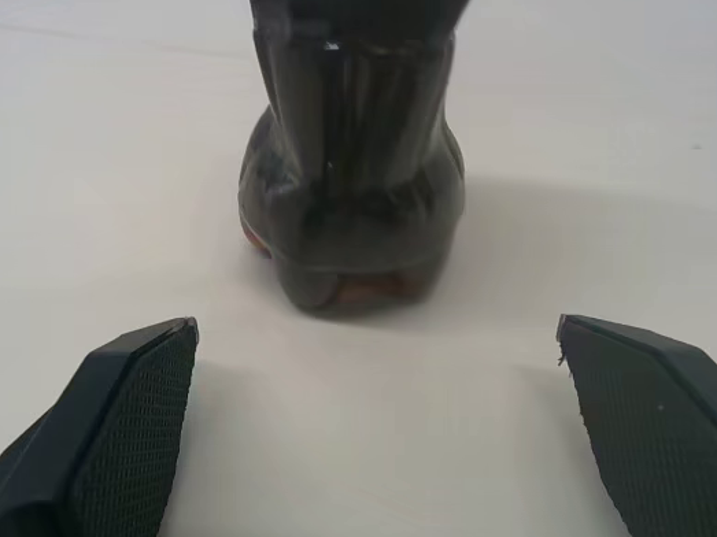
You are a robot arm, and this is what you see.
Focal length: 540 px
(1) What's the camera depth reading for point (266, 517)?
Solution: Approx. 9.0cm
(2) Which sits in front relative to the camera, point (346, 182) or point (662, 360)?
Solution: Point (662, 360)
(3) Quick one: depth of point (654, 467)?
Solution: Approx. 7.3cm
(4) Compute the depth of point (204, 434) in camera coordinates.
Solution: Approx. 10.0cm
